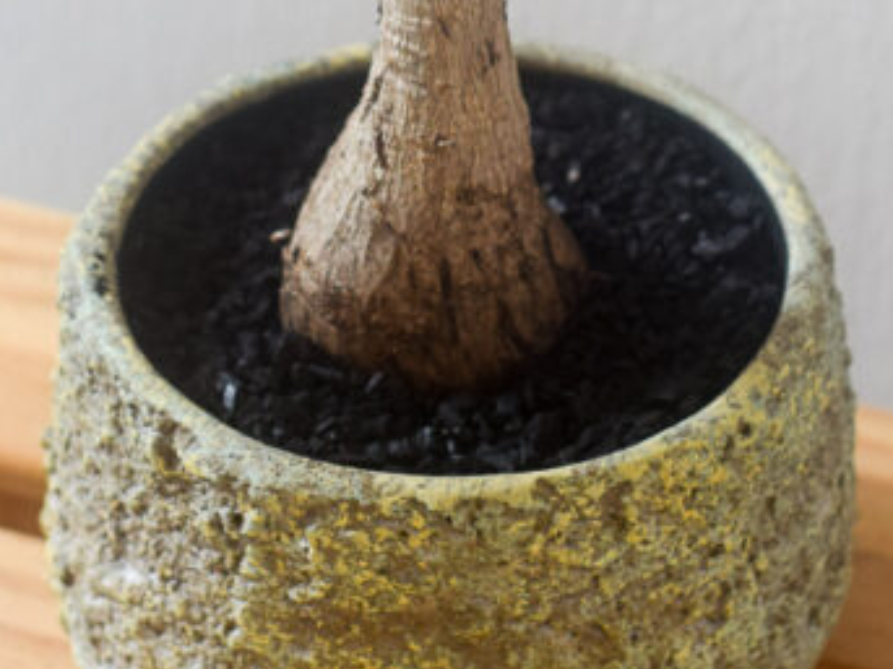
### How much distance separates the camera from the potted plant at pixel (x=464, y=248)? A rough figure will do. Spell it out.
Six hundred thirty-three millimetres.

